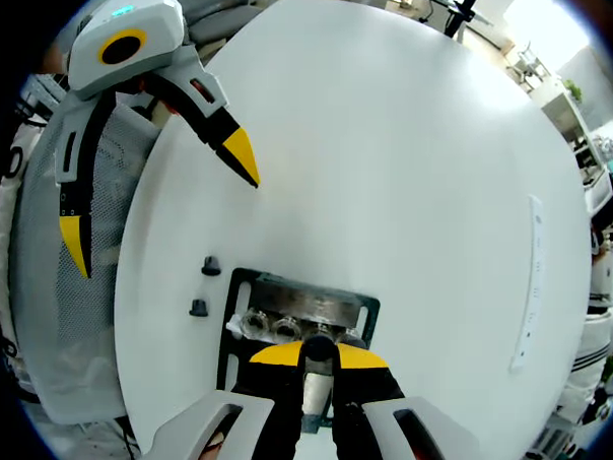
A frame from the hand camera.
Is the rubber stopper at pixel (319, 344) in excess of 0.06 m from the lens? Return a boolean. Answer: true
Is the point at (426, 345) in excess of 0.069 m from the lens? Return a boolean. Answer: true
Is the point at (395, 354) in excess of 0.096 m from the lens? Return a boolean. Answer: true
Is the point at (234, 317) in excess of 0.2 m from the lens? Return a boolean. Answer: false
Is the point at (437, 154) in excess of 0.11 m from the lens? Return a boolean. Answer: true
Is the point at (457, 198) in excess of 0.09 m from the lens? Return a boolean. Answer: true
